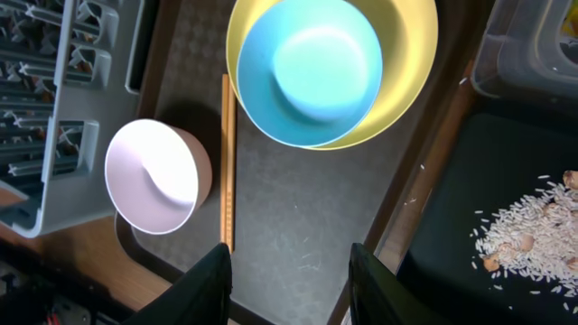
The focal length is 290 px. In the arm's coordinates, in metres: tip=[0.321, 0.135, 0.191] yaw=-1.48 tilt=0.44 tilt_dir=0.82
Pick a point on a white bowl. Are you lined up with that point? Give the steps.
White bowl: at (157, 163)
Spot straight below the gripper: (349, 175)
Gap right in the image ≈ -0.223 m
Gap up in the image ≈ 0.003 m
Image right, in the arm's axes = (cos(yaw), sin(yaw)) = (cos(-1.48), sin(-1.48)) = (0.091, -0.996)
Image up, in the arm's axes = (-sin(yaw), cos(yaw)) = (0.996, 0.091)
Move = gap right × image right + gap up × image up = -0.223 × (0.091, -0.996) + 0.003 × (0.996, 0.091) = (-0.017, 0.222) m
Goal = tip + move = (0.321, 0.135) + (-0.017, 0.222) = (0.304, 0.357) m
Distance to move = √((-0.017)² + 0.222²) = 0.223 m
Lined up (within 0.02 m)? 0.223 ≥ 0.02, so no
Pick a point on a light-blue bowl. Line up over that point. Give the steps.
Light-blue bowl: at (310, 69)
Spot straight below the gripper: (349, 175)
Gap right in the image ≈ -0.038 m
Gap up in the image ≈ 0.102 m
Image right, in the arm's axes = (cos(yaw), sin(yaw)) = (cos(-1.48), sin(-1.48)) = (0.091, -0.996)
Image up, in the arm's axes = (-sin(yaw), cos(yaw)) = (0.996, 0.091)
Move = gap right × image right + gap up × image up = -0.038 × (0.091, -0.996) + 0.102 × (0.996, 0.091) = (0.098, 0.047) m
Goal = tip + move = (0.321, 0.135) + (0.098, 0.047) = (0.419, 0.182) m
Distance to move = √(0.098² + 0.047²) = 0.109 m
Lined up before moving (within 0.02 m)? 0.109 ≥ 0.02, so no
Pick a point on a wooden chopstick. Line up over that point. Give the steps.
Wooden chopstick: at (229, 99)
Spot straight below the gripper: (349, 175)
Gap right in the image ≈ -0.124 m
Gap up in the image ≈ 0.076 m
Image right, in the arm's axes = (cos(yaw), sin(yaw)) = (cos(-1.48), sin(-1.48)) = (0.091, -0.996)
Image up, in the arm's axes = (-sin(yaw), cos(yaw)) = (0.996, 0.091)
Move = gap right × image right + gap up × image up = -0.124 × (0.091, -0.996) + 0.076 × (0.996, 0.091) = (0.064, 0.130) m
Goal = tip + move = (0.321, 0.135) + (0.064, 0.130) = (0.385, 0.265) m
Distance to move = √(0.064² + 0.130²) = 0.145 m
Lined up before moving (within 0.02 m)? 0.145 ≥ 0.02, so no
